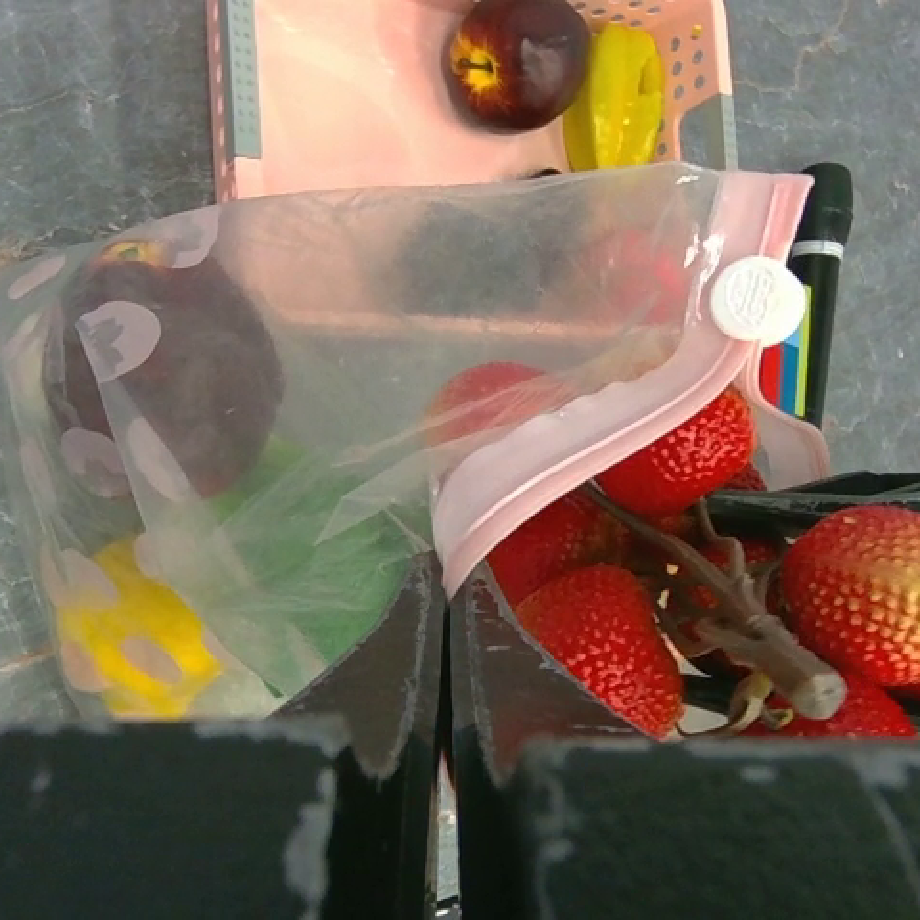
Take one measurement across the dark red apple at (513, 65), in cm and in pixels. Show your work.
True span ≈ 7.5 cm
Edge pixels: (447, 65), (585, 65)
Span in pixels = 585 - 447 = 138 px
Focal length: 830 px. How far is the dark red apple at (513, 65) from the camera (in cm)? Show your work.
Depth = focal length * true span / span in pixels = 830 * 7.5 / 138 = 45.1 cm
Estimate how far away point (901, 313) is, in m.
0.717
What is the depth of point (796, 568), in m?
0.178
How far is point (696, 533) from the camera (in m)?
0.194
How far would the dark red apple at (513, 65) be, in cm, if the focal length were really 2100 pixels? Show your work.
Depth = focal length * true span / span in pixels = 2100 * 7.5 / 138 = 114.1 cm
